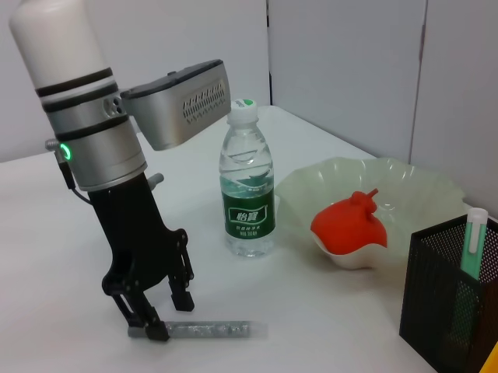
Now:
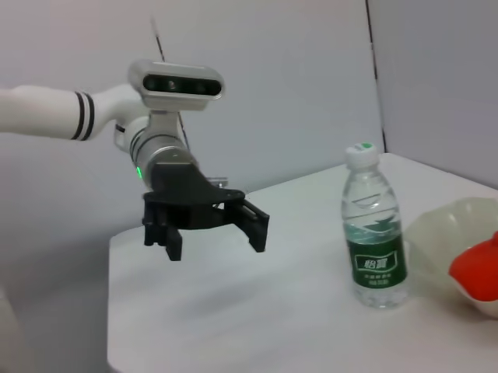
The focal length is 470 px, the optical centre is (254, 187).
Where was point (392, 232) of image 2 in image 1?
[265, 187]
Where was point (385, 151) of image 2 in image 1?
[271, 101]
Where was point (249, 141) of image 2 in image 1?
[131, 79]
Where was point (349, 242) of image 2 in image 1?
[224, 194]
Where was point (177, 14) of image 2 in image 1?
out of view
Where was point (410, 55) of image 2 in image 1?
[299, 11]
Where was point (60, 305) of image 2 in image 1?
out of view
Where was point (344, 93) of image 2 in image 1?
[234, 40]
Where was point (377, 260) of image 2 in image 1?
[248, 213]
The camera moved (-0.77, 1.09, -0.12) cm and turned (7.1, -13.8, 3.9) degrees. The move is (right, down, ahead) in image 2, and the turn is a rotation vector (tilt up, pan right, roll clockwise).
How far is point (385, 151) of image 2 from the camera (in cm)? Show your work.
In image 1: (271, 101)
Lens distortion: small
With the camera's turn undone = (271, 101) rotated by (-7.1, 13.8, -3.9) degrees = (382, 153)
Disparity in x = 382 − 385 = -3 px, too small to triangulate
Estimated depth ≈ 100.8 cm
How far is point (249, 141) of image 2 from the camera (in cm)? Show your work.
In image 1: (131, 79)
Lens distortion: small
With the camera's turn undone = (131, 79) rotated by (-7.1, 13.8, -3.9) degrees = (243, 146)
Disparity in x = 243 − 249 = -6 px, too small to triangulate
Estimated depth ≈ 92.7 cm
